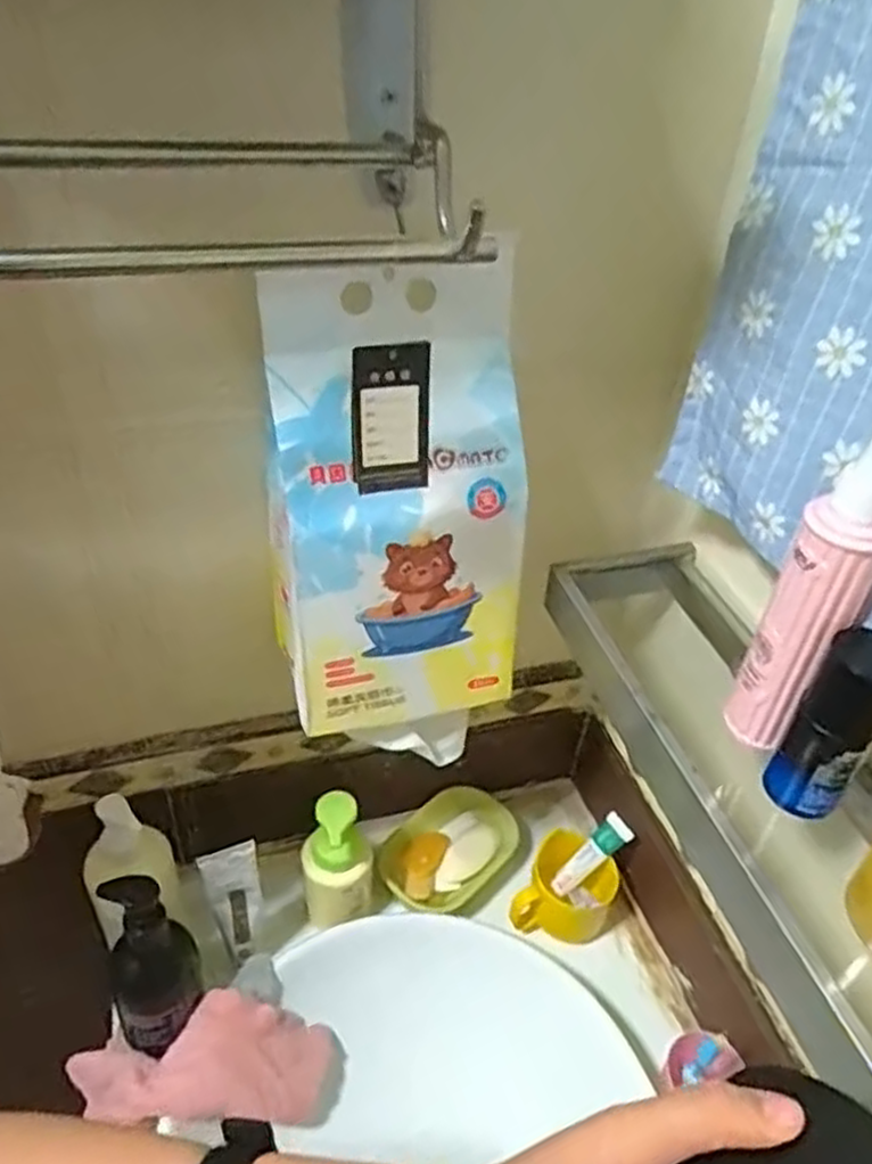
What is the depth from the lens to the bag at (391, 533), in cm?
56.0
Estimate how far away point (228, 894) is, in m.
0.694
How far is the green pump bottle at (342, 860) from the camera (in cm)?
76.0
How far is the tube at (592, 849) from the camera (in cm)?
80.9
